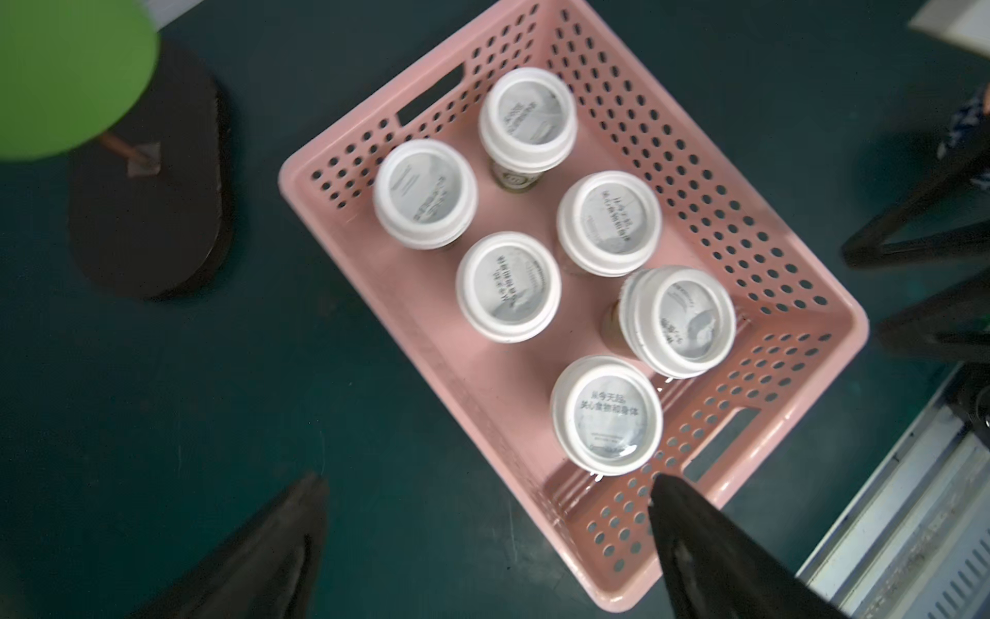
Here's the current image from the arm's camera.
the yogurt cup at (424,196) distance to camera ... 9.2 inches
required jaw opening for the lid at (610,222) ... 2.8 inches
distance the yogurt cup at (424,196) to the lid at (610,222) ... 5.1 inches
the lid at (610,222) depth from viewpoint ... 9.7 inches
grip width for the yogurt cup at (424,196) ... 2.7 inches
